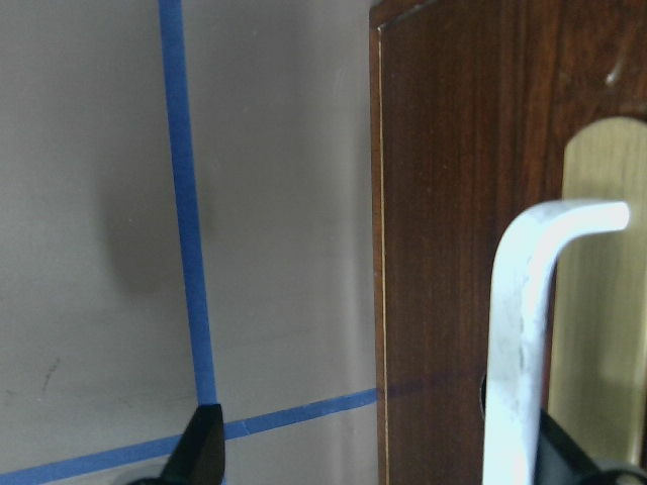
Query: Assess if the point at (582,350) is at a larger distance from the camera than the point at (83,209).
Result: no
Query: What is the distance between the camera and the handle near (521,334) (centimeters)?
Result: Its depth is about 11.8 cm.
